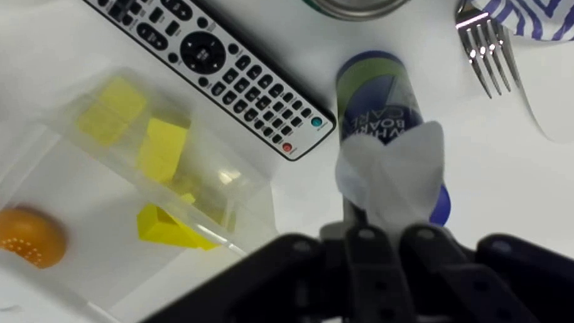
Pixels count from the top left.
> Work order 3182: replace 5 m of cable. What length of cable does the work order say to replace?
5 m
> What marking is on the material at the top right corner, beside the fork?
It has blue stripe-like markings on a white background.
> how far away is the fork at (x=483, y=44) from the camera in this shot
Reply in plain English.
It's about 29.9 cm away.
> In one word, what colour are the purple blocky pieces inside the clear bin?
Yellow
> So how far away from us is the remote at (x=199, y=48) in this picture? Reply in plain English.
About 29.5 cm from the camera.
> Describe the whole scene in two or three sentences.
A black gripper reaches in from the bottom edge over a white surface, with a crumpled white piece of material in front of it and a blue and green container beyond. A remote control lies next to a clear bin holding yellow pieces and a rounded orange object. A metal fork and a piece of patterned material are at the top right.
